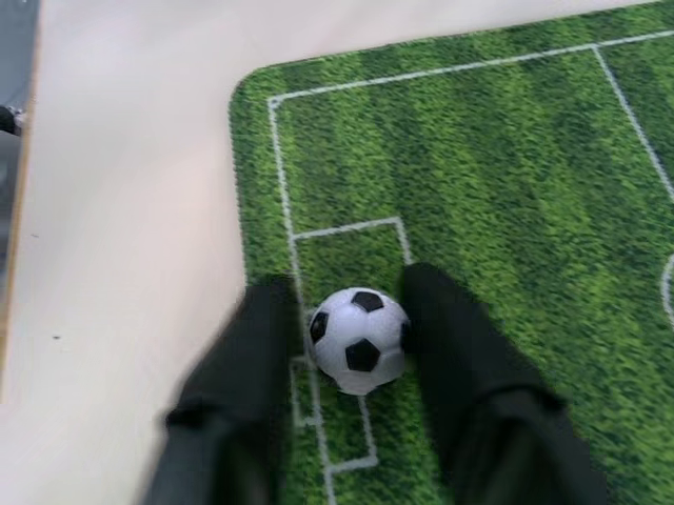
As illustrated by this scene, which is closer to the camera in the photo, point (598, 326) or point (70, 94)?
point (598, 326)

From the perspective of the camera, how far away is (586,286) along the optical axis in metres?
0.102

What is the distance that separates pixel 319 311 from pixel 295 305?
0.019 m

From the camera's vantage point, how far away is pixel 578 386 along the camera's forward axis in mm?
94

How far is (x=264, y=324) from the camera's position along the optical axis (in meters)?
0.074

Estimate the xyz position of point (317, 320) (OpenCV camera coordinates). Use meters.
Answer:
(-0.003, 0.014, 0.085)

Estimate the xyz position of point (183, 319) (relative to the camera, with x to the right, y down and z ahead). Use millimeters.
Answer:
(-38, 17, 105)

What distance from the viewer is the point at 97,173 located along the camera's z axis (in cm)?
12.1

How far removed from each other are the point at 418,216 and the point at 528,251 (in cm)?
2.9

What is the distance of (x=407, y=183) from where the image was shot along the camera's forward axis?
114 mm

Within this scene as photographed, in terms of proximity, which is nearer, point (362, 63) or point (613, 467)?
point (613, 467)

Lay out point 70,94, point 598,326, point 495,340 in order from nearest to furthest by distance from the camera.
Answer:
1. point 495,340
2. point 598,326
3. point 70,94

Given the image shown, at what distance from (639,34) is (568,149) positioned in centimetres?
5.1

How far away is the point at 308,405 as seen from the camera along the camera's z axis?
9.5 centimetres

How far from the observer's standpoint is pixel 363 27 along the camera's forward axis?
0.135m

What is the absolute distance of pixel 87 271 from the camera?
0.111 meters

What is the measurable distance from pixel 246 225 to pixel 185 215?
1.8 cm

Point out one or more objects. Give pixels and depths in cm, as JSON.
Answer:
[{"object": "soccer ball", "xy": [358, 341], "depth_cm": 8.1}]
